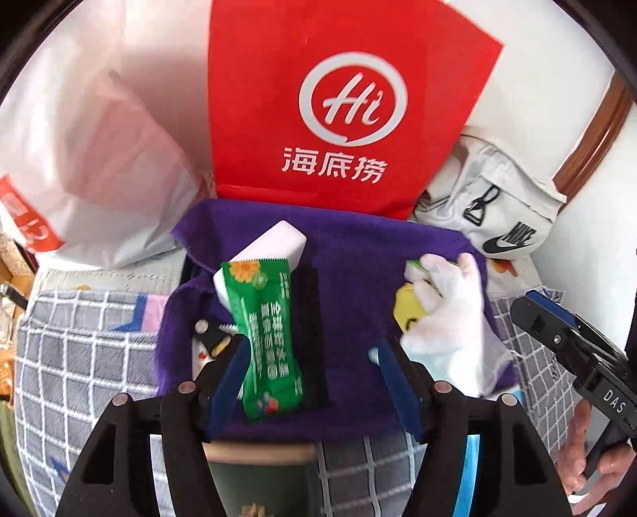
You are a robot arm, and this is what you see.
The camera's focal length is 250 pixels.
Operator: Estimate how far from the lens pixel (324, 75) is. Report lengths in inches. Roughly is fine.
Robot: I'd estimate 5 in.
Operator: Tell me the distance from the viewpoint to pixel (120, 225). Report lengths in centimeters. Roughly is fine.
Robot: About 15 cm from the camera.
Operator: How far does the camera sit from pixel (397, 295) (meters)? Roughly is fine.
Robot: It's 0.24 m away.
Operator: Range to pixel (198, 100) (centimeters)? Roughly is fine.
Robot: Somewhere near 20 cm.
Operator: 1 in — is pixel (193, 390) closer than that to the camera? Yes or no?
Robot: no
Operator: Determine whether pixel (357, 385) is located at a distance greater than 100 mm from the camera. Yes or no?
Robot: yes
